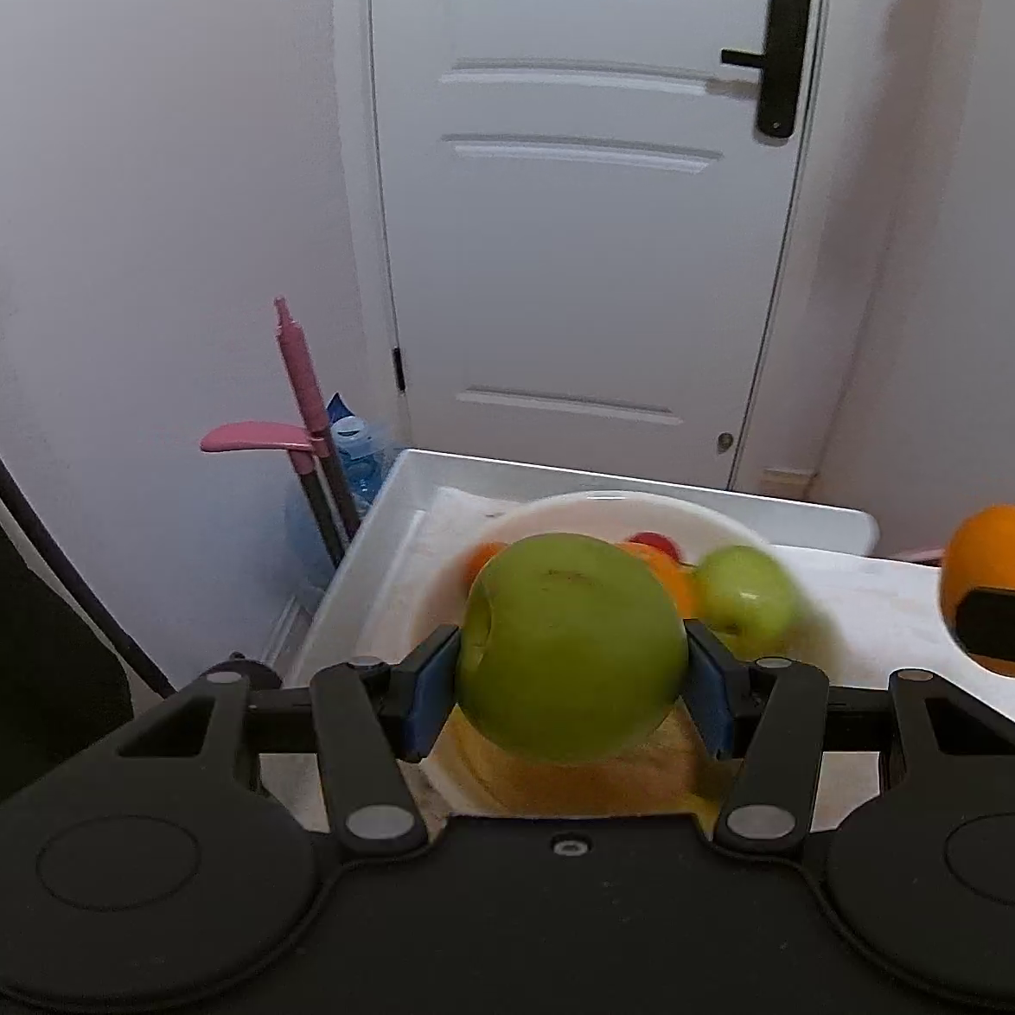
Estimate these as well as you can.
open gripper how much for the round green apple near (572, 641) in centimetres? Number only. 4.6
